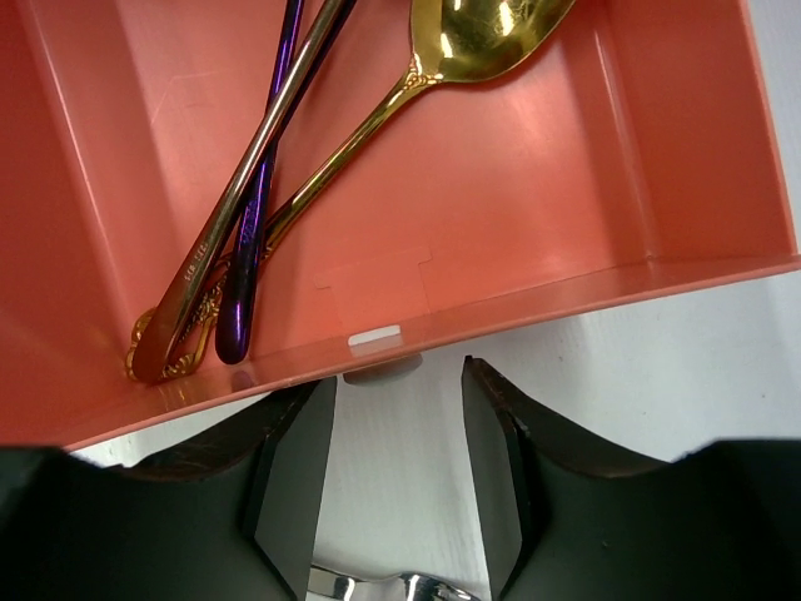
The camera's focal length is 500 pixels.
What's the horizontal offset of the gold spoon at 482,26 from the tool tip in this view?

0.025 metres to the right

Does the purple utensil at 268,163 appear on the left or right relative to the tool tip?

left

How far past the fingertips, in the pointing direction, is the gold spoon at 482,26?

0.071 metres

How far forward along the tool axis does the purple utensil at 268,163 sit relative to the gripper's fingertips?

0.050 metres

